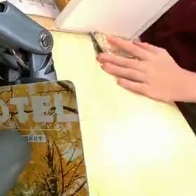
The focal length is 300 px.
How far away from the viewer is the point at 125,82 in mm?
439

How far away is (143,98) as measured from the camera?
46.0 cm

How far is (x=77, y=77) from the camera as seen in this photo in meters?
0.38

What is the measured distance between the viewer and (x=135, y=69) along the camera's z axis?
1.455 feet

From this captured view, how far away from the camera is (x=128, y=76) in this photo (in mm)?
441

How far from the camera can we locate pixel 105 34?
484 millimetres
